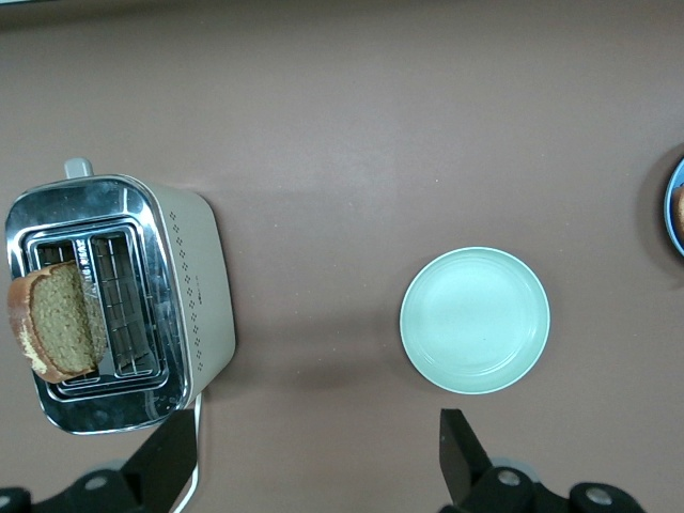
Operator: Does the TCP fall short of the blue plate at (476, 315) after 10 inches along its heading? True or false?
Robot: True
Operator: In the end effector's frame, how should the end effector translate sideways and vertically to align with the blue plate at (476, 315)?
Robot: You'd move 7.4 inches to the right and 1.9 inches down.
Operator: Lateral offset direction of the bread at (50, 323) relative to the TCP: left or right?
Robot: The answer is left.
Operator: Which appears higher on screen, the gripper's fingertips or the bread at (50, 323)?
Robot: In the picture, the bread at (50, 323) appears higher than the gripper's fingertips.
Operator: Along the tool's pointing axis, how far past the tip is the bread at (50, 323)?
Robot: It's 7.7 inches.
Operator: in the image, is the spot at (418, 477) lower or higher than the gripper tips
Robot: In the image, the spot at (418, 477) appears lower than the gripper tips.
